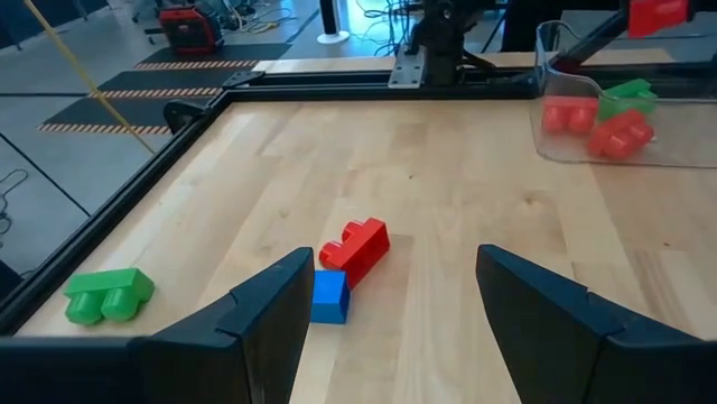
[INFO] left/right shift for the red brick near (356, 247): left 1.5 centimeters
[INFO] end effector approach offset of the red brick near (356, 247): 19.2 centimeters
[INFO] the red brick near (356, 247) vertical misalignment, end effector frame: down 8.8 centimeters
